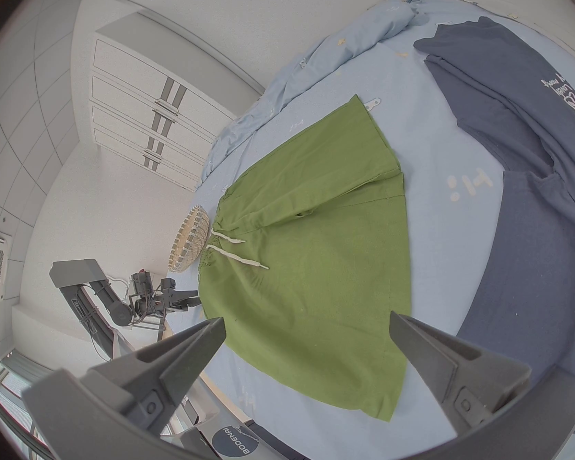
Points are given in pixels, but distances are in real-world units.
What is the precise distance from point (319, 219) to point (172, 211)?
119.16 inches

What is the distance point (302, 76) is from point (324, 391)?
2.698 feet

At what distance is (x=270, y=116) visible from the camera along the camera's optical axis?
0.66 meters

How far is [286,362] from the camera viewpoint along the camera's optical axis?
18.0cm

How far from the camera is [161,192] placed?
228.4cm

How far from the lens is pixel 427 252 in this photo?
0.461ft

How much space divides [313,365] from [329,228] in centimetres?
17.0

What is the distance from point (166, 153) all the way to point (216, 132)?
0.78 metres

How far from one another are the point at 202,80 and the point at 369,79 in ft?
4.60

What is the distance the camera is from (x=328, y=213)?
9.63 inches

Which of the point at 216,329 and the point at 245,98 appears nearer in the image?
the point at 216,329

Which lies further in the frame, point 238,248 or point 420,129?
point 238,248

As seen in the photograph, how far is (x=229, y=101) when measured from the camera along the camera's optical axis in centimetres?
123.1

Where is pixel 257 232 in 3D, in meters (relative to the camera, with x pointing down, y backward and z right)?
(0.005, -0.344, -0.059)

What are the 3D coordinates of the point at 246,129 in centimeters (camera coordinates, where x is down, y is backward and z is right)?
(-48.6, -78.7, -20.6)

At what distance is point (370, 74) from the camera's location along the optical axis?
31.0 centimetres

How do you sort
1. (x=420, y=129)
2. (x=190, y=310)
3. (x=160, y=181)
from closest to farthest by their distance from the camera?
(x=420, y=129), (x=190, y=310), (x=160, y=181)

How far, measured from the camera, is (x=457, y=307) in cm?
10.4

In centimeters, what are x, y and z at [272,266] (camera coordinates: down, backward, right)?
(6.0, -29.1, -2.5)

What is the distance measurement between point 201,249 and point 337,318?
21.73 inches

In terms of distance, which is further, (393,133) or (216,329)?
(393,133)

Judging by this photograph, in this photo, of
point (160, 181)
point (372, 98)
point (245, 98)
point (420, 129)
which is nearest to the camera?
point (420, 129)

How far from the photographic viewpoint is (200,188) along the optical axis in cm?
124.6
